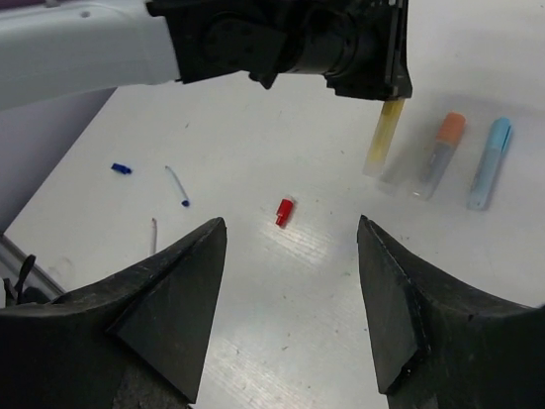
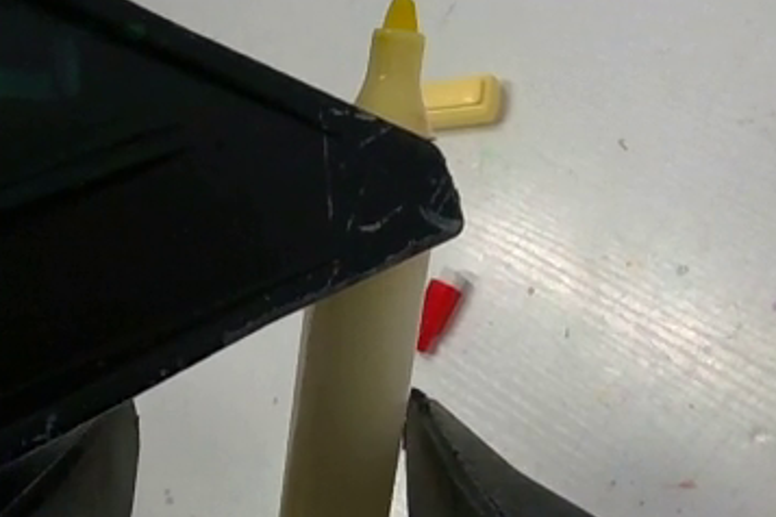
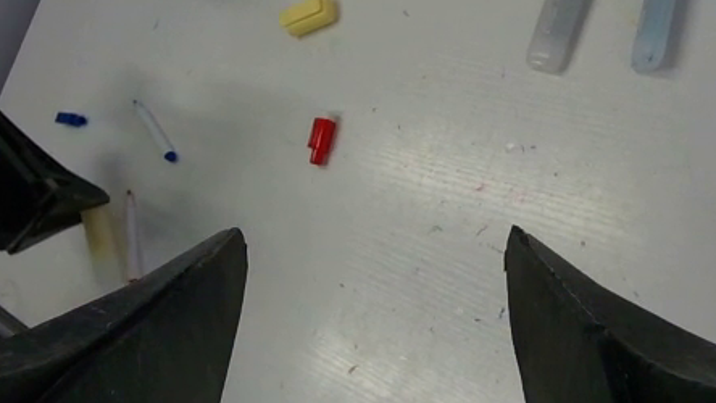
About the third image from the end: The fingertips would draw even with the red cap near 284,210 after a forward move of 0.211 m.
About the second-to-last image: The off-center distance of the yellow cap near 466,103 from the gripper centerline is 0.084 m to the right.
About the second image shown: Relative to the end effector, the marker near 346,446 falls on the right.
